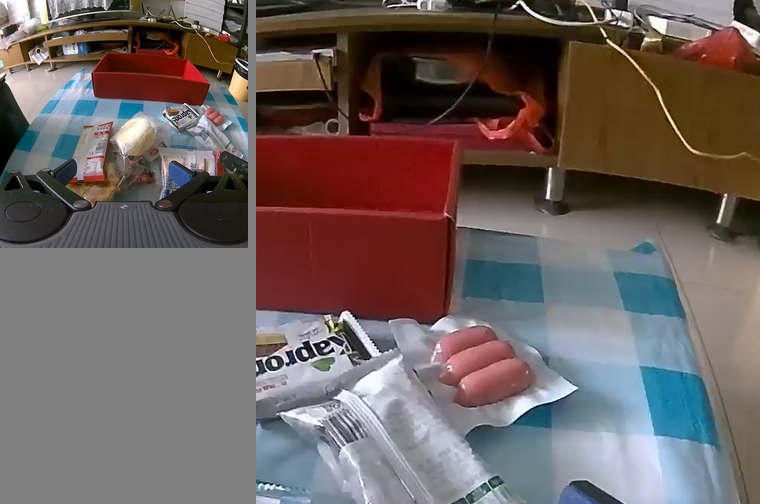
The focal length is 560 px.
Measured in 3D, the distance from the sausage pack @ x=483, y=368 to the spot at x=451, y=206 is 9.3 cm.
The z-distance from the camera to the wooden TV stand @ x=291, y=75 is 93.5 cm.
Seen from the camera, the sausage pack @ x=483, y=368 lies at a depth of 29.4 cm.
Between the blue-checked cloth @ x=596, y=311 and the wooden TV stand @ x=291, y=75, the distance is 79.3 cm.
From the viewpoint of this photo, the blue-checked cloth @ x=596, y=311 is 37.4 cm away.
